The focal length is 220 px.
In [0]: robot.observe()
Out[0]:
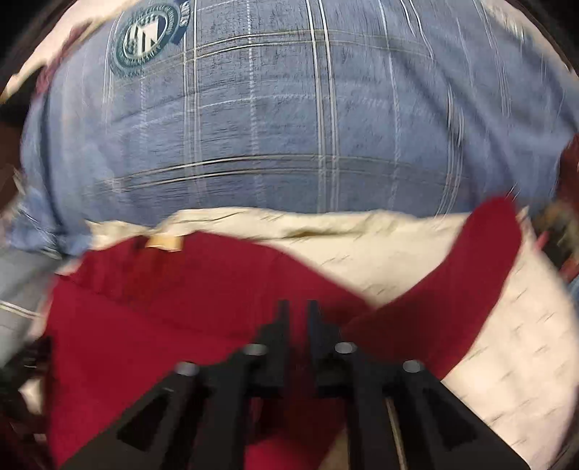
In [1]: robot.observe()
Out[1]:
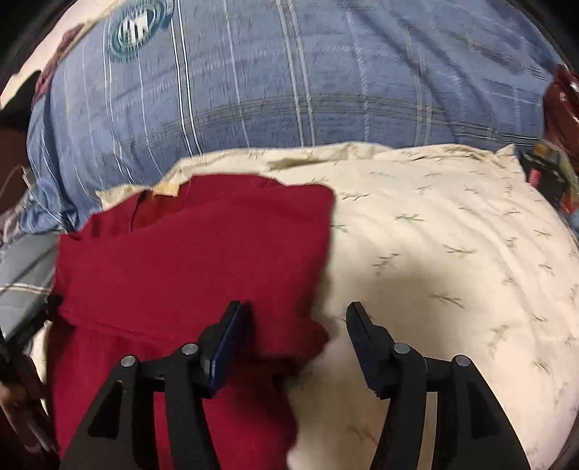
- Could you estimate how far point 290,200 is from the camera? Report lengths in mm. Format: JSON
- {"value_mm": 173}
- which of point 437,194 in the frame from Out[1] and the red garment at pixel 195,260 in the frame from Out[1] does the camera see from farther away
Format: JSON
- {"value": "point 437,194 in the frame from Out[1]"}
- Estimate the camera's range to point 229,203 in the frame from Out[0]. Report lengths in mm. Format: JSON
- {"value_mm": 249}
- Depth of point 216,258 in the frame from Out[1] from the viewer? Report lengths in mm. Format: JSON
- {"value_mm": 145}
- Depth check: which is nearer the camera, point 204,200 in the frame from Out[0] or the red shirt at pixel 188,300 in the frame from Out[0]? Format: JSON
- {"value": "red shirt at pixel 188,300 in the frame from Out[0]"}
